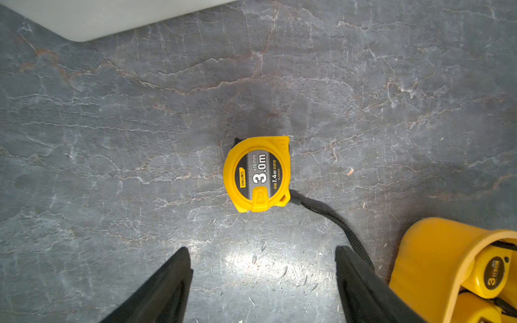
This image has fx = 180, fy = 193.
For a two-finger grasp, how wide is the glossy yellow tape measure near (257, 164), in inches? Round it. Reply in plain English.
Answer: My estimate is 2 in.
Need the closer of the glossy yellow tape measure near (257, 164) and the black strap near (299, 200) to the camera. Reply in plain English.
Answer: Looks like the glossy yellow tape measure.
